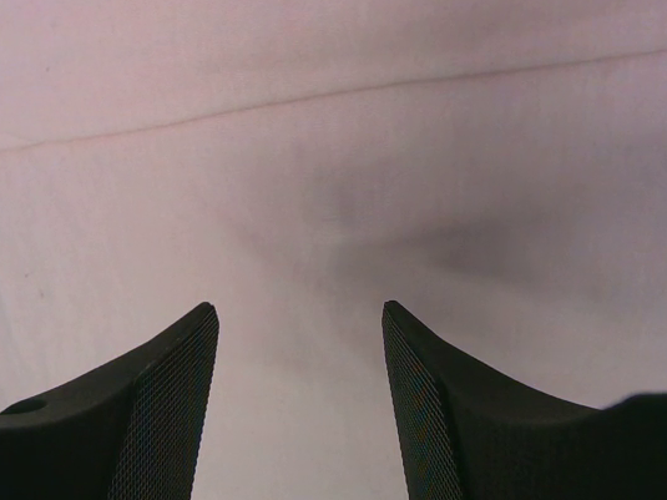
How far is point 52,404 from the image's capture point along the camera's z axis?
0.243 ft

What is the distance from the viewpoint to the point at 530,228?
0.151 meters

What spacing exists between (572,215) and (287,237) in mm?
97

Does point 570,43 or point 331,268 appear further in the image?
point 331,268

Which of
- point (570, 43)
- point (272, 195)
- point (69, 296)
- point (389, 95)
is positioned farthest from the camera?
point (69, 296)

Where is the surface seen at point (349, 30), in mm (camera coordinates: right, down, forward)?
(5, -67, 151)

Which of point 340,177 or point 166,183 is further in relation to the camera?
point 166,183

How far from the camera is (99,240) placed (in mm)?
231

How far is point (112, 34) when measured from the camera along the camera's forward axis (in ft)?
0.610

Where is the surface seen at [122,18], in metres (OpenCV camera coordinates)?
(-0.080, -0.088, 0.181)

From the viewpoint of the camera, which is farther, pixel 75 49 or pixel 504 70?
pixel 75 49

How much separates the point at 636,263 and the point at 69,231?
0.778 feet

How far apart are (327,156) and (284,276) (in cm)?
5.2

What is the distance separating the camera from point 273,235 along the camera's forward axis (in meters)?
0.190

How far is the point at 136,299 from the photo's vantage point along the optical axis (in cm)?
23.5

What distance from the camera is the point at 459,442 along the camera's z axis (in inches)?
2.85

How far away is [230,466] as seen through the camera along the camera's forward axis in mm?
253

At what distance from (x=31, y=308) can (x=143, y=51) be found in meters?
0.176

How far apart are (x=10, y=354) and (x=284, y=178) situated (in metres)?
0.244

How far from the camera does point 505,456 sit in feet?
0.179

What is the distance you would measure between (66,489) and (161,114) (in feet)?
0.518

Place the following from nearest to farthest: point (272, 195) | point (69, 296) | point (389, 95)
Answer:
point (389, 95)
point (272, 195)
point (69, 296)

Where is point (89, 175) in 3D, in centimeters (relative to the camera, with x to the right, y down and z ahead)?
(-11.1, -3.4, 21.8)
